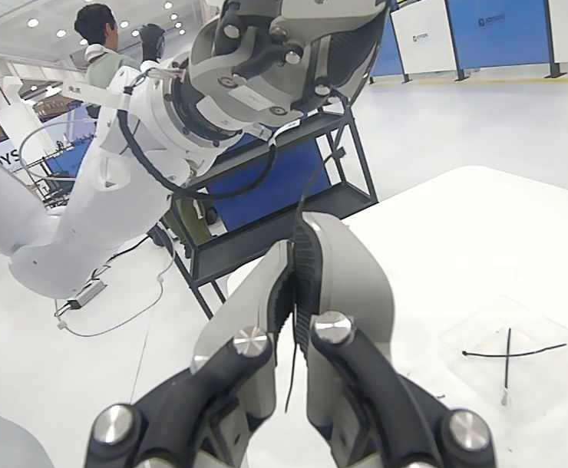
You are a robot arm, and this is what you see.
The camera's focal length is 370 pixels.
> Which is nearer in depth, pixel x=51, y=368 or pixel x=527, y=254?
Pixel x=527, y=254.
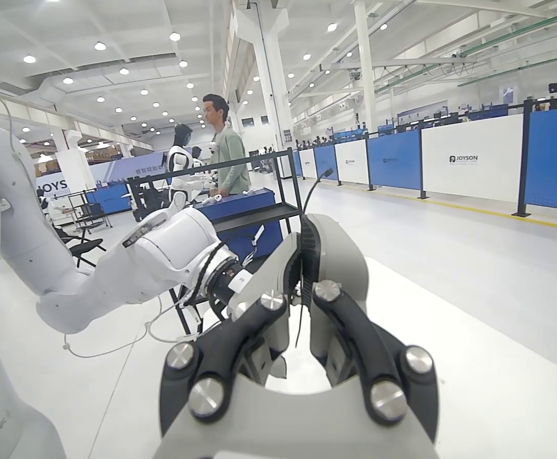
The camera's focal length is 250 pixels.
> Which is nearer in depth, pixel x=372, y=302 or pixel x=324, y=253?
Pixel x=324, y=253.
